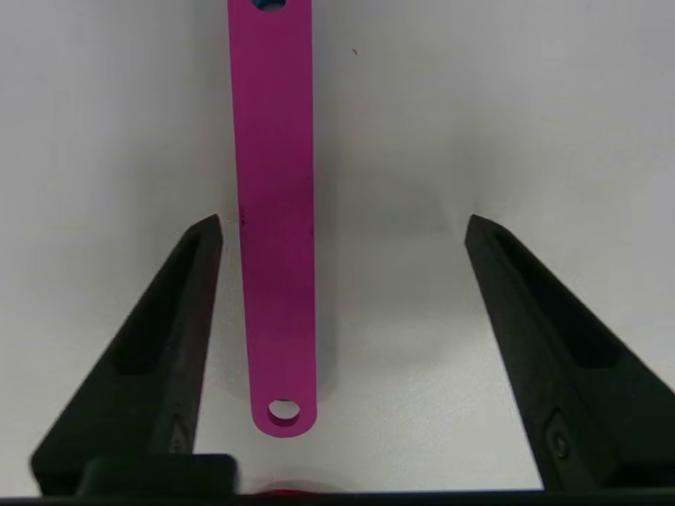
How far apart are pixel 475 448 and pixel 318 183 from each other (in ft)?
0.34

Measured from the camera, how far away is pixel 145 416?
6.9cm

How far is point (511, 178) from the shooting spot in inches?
5.17

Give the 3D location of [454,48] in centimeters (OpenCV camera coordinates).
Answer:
(3.1, -5.5, 12.2)

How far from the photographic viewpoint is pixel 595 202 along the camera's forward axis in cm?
13.4

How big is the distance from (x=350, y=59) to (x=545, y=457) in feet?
0.34

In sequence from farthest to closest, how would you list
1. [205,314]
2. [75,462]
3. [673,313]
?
[673,313] → [205,314] → [75,462]

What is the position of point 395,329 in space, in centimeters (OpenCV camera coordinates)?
(1.8, 2.4, 14.3)

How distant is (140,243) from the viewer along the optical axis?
13.3cm

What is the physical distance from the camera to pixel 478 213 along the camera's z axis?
134 millimetres

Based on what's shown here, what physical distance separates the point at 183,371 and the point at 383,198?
0.07 m

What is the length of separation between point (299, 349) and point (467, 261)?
0.184ft

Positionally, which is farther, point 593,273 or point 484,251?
point 593,273

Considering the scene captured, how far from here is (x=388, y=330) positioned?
0.468ft

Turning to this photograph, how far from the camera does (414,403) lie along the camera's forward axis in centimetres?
15.0

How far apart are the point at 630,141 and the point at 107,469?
0.477ft

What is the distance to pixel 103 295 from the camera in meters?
0.14

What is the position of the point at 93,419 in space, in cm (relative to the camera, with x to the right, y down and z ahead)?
(-3.8, 2.6, 6.8)

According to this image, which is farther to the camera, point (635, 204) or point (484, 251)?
point (635, 204)

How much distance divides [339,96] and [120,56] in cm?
6.1

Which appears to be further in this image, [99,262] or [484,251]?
[99,262]

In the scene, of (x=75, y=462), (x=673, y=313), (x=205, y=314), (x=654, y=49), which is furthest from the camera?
(x=673, y=313)

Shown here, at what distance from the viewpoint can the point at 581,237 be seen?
13.7cm
